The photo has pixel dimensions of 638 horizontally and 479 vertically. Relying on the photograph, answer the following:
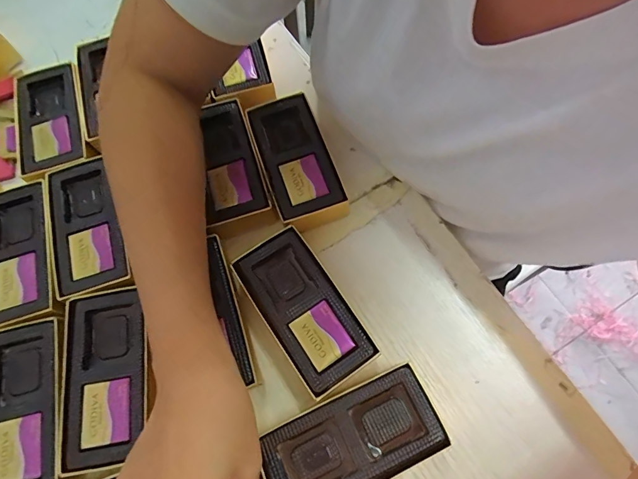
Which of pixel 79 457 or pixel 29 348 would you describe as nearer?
pixel 79 457

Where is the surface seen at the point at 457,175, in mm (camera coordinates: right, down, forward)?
(93, -43, 255)

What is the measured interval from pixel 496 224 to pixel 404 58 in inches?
5.07

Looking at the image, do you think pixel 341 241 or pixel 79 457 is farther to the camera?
pixel 341 241

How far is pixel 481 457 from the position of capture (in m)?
0.264

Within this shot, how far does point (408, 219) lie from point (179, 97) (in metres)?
0.201

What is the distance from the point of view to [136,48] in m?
0.242

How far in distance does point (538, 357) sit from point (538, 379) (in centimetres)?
1.6

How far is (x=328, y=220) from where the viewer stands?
32.9cm

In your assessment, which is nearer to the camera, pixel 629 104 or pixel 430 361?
pixel 629 104

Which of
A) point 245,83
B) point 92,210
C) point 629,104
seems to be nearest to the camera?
point 629,104

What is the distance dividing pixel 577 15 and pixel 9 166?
0.447 meters

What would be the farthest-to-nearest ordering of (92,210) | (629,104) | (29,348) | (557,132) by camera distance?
1. (92,210)
2. (29,348)
3. (557,132)
4. (629,104)

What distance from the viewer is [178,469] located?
0.627 ft

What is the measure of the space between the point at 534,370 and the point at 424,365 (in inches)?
3.15

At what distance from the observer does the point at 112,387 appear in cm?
25.9

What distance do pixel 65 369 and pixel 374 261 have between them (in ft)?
0.783

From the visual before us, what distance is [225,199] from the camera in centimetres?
30.7

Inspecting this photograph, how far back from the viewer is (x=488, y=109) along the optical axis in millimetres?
216

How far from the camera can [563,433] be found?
0.870 ft

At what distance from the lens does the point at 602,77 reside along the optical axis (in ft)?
0.571

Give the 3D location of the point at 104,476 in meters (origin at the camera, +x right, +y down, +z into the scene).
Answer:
(-0.134, 0.147, 0.239)

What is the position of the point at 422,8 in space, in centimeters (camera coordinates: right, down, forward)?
(5.6, -12.4, 20.6)
